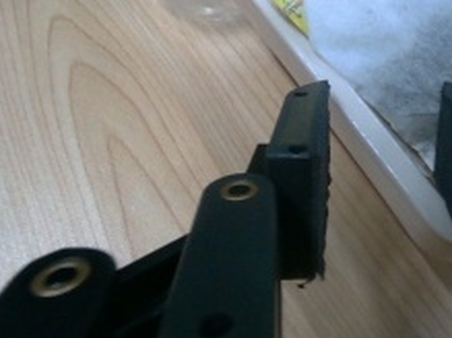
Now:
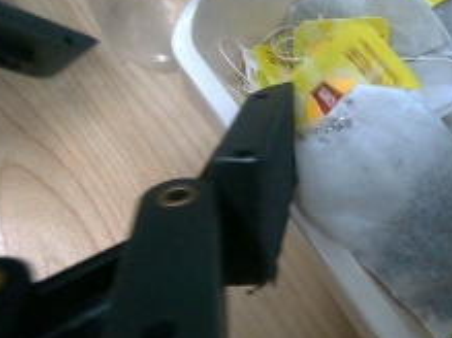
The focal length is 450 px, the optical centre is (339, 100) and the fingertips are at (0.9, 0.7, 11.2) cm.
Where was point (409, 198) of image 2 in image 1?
[411, 39]
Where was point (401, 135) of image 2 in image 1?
out of view
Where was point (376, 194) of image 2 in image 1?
[379, 34]
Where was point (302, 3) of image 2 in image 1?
out of view
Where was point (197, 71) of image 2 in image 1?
out of view
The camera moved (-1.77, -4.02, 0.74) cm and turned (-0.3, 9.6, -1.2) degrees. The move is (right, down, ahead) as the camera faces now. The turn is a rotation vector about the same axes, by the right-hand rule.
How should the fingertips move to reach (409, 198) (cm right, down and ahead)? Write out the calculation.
Match in image 1: (411, 39)
Lens distortion: small
Corrected for the turn = (411, 39) rotated by (0.3, -9.6, 1.2) degrees = (336, 38)
Parallax in y = 38 − 198 = -160 px
Pixels from centre = 38 − 100 = -62 px
Depth = (focal length × move down − pixels from centre × move ahead) ÷ parallax = (450 × (-4.02) − (-62) × 0.74) ÷ (-160) = (-1809 − (-45.88)) ÷ (-160) = -1763.12 ÷ (-160) = 11.0 cm
Right of the camera = (x − centre x) × depth ÷ focal length = (409 − 339) × 11.0 ÷ 450 = 1.7 cm
Down from the camera = (y − centre y) × depth ÷ focal length = (198 − 100) × 11.0 ÷ 450 = 2.4 cm
From the fingertips = (right, down, depth) − fingertips = (1.7, 2.4, 11.0) − (0.9, 0.7, 11.2) = (0.8, 1.7, -0.2) cm
Is that point where the fingertips would close? maybe
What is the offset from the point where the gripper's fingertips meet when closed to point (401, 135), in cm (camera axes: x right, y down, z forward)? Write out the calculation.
Match in image 1: out of view, so can't triangulate
Estimated depth ≈ 11.2 cm
Right of the camera = (x − centre x) × depth ÷ focal length = (401 − 339) × 11.2 ÷ 450 = 1.5 cm
Down from the camera = (y − centre y) × depth ÷ focal length = (135 − 100) × 11.2 ÷ 450 = 0.9 cm
From the fingertips = (right, down, depth) − fingertips = (1.5, 0.9, 11.2) − (0.9, 0.7, 11.2) = (0.6, 0.2, 0.0) cm
Is that point where the fingertips would close? yes
